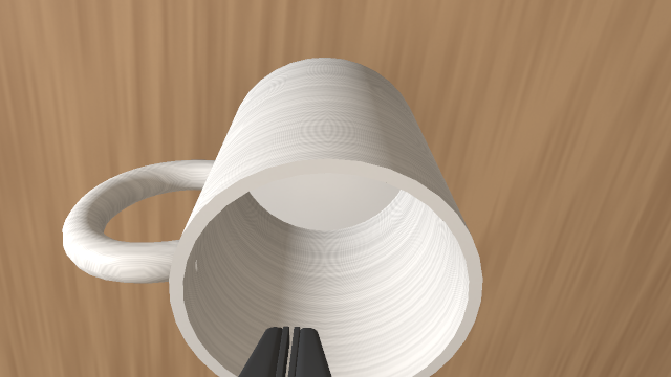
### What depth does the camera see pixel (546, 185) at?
approx. 7.8in

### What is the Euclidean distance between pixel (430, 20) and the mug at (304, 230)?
approx. 3.5in

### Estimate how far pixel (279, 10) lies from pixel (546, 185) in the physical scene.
approx. 4.6in

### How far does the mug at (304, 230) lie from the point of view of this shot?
approx. 7.8in

